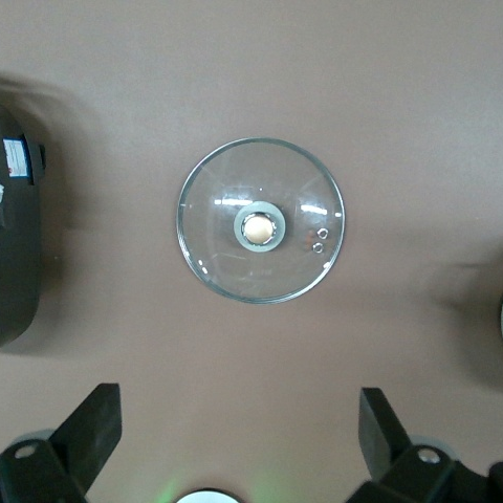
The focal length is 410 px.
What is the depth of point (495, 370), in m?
0.626
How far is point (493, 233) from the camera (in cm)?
58.2
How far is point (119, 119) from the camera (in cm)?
56.6
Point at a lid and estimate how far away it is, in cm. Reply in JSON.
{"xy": [261, 209], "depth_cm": 54.7}
